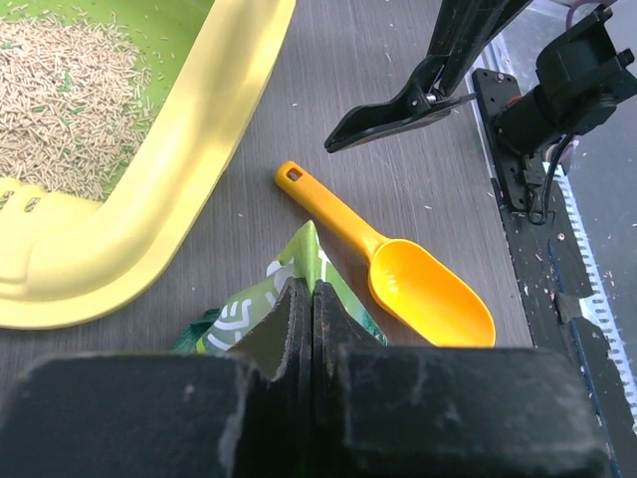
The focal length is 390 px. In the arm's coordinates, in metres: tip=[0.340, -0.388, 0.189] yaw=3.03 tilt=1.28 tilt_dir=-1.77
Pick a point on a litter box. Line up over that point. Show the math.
Litter box: pixel (78, 258)
Going straight down, the gripper lands at: (310, 289)
Offset right in the picture ≈ -0.097 m
Offset up in the picture ≈ 0.022 m
Picture right, in the arm's axes = (cos(yaw), sin(yaw)) = (cos(3.03), sin(3.03)) = (-0.994, 0.111)
Picture up, in the arm's axes = (-sin(yaw), cos(yaw)) = (-0.111, -0.994)
Move = offset right × picture right + offset up × picture up = -0.097 × (-0.994, 0.111) + 0.022 × (-0.111, -0.994) = (0.094, -0.033) m
New position = tip + move = (0.340, -0.388) + (0.094, -0.033) = (0.434, -0.421) m
Distance to move = √(0.094² + (-0.033)²) = 0.100 m
Lined up before the move (within 0.02 m)? 0.100 ≥ 0.02, so no
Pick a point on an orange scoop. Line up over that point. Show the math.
Orange scoop: pixel (412, 286)
Going straight down, the gripper lands at: (310, 289)
Offset right in the picture ≈ 0.136 m
Offset up in the picture ≈ 0.052 m
Picture right, in the arm's axes = (cos(yaw), sin(yaw)) = (cos(3.03), sin(3.03)) = (-0.994, 0.111)
Picture up, in the arm's axes = (-sin(yaw), cos(yaw)) = (-0.111, -0.994)
Move = offset right × picture right + offset up × picture up = 0.136 × (-0.994, 0.111) + 0.052 × (-0.111, -0.994) = (-0.141, -0.037) m
New position = tip + move = (0.340, -0.388) + (-0.141, -0.037) = (0.199, -0.425) m
Distance to move = √((-0.141)² + (-0.037)²) = 0.146 m
Lined up before the move (within 0.02 m)? 0.146 ≥ 0.02, so no
